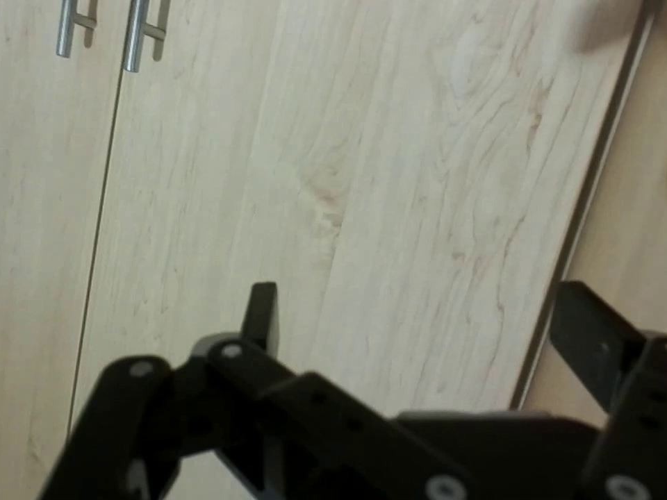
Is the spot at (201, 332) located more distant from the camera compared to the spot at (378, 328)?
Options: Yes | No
Yes
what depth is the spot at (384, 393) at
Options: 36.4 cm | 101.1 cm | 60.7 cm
36.4 cm
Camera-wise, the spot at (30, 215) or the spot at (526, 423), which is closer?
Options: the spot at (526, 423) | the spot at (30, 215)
the spot at (526, 423)
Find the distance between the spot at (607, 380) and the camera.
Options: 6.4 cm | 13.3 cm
13.3 cm
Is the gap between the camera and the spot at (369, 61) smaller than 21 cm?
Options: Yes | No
No
